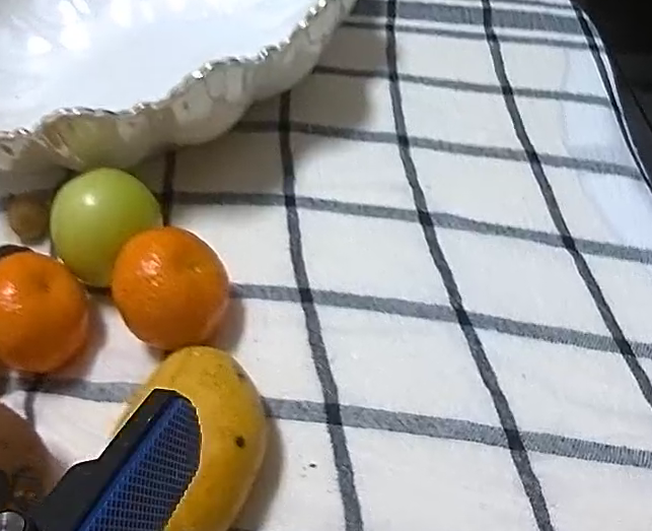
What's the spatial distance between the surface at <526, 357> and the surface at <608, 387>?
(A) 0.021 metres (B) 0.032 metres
(B) 0.032 metres
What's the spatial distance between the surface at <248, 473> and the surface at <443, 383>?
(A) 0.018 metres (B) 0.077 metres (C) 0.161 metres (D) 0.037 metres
(B) 0.077 metres
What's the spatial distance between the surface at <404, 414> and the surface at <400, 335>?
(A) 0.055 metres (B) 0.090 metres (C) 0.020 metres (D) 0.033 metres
(D) 0.033 metres
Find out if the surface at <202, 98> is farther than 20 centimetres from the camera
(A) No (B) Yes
(B) Yes
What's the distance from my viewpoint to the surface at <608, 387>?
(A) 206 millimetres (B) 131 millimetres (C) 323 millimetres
(A) 206 millimetres
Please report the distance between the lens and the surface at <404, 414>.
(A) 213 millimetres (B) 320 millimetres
(A) 213 millimetres
